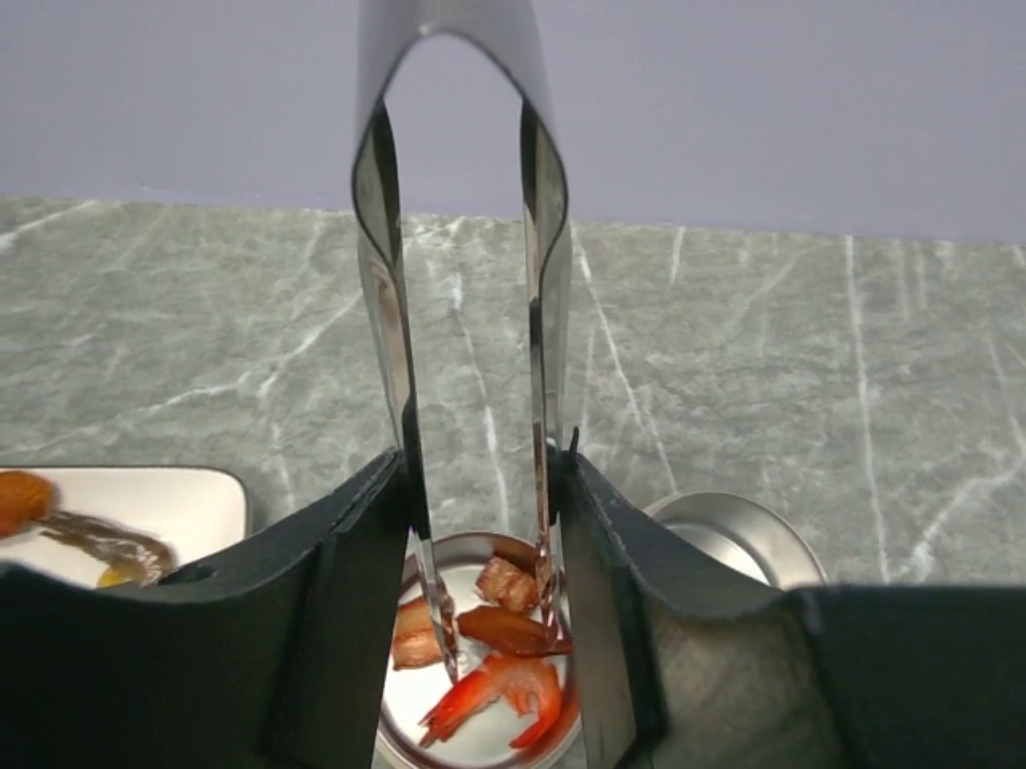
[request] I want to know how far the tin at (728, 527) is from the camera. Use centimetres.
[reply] About 36 cm
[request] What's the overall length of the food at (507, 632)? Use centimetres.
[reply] About 5 cm
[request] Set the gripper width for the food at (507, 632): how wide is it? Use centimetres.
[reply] About 2 cm
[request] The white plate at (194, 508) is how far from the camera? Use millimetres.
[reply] About 329 mm
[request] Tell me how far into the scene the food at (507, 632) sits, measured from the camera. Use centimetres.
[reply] About 31 cm
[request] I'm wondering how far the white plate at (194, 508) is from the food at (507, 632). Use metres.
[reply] About 0.18 m
